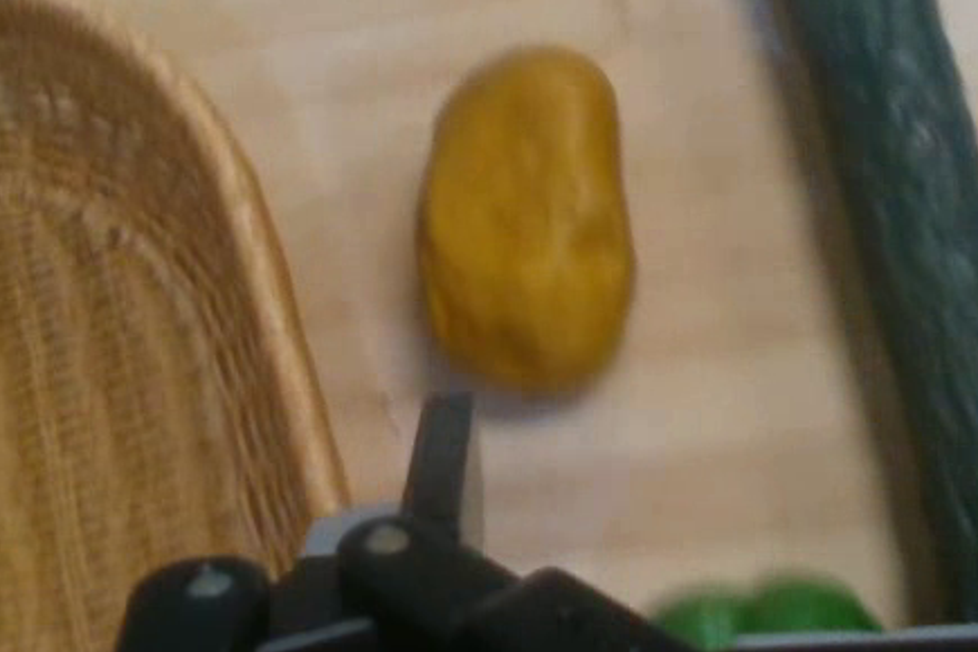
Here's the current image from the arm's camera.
Question: Where, left or right, would the basket at pixel (5, 329) be in a top-bottom flipped copy of the picture?
A: left B: right
Answer: A

Question: Would a robot be mistaken if it reported that the brown potato appears left of the long dark cucumber in the camera image?
A: no B: yes
Answer: A

Question: Is it wrong to say the brown potato isn't to the left of the long dark cucumber?
A: yes B: no
Answer: A

Question: Sliding the camera sideways to get the basket at pixel (5, 329) out of the shot quickest, which way should it move, left or right?
A: right B: left
Answer: A

